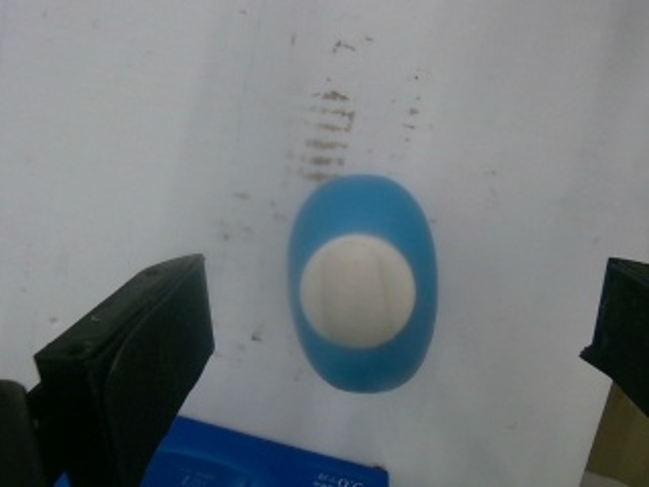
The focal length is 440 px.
<question>Of the two, the spot at (x=246, y=116) and the bottle at (x=364, y=356), which one is farther back?</question>
<answer>The spot at (x=246, y=116)</answer>
<question>Of the two, the white cap at (x=357, y=289) and the spot at (x=585, y=37), which one is farther back?</question>
<answer>The spot at (x=585, y=37)</answer>
<question>Of the two, the spot at (x=305, y=445) and the spot at (x=647, y=362), which one is farther back?</question>
<answer>The spot at (x=305, y=445)</answer>
<question>Give me the range from the camera to the spot at (x=380, y=149). Roughly is fine.</question>
<answer>30 cm</answer>
<question>Along the viewing direction, how far away is the spot at (x=136, y=138)? Roughly is fine.</question>
<answer>32 cm</answer>
<question>distance from camera to the spot at (x=587, y=207)? Roughly is fine.</question>
<answer>29 cm</answer>
<question>What is the Euclidean distance between the spot at (x=380, y=149) and the bottle at (x=364, y=356)? Roughly is fine.</question>
<answer>20 cm</answer>
